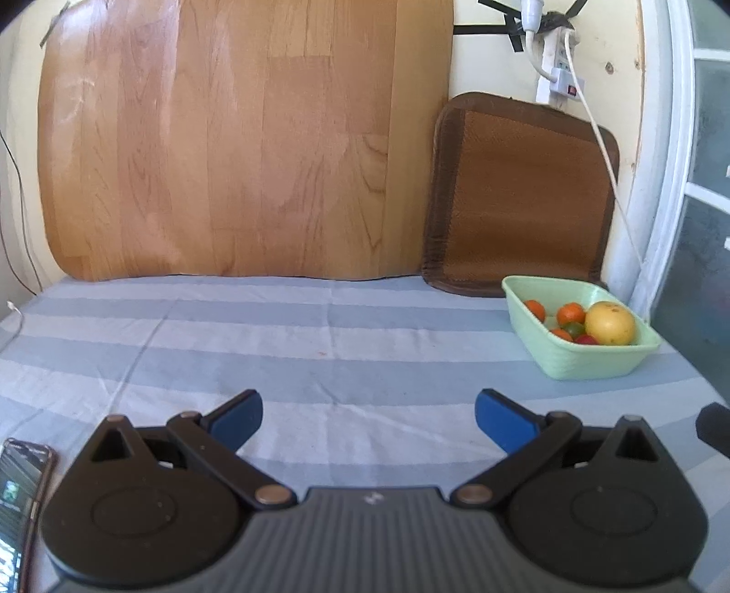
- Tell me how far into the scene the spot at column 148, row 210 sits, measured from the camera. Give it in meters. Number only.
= 0.45
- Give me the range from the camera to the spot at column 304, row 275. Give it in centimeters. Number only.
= 52
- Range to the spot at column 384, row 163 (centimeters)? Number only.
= 46
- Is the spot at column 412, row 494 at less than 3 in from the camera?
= Yes
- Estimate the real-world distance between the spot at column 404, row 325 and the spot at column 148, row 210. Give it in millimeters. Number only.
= 451
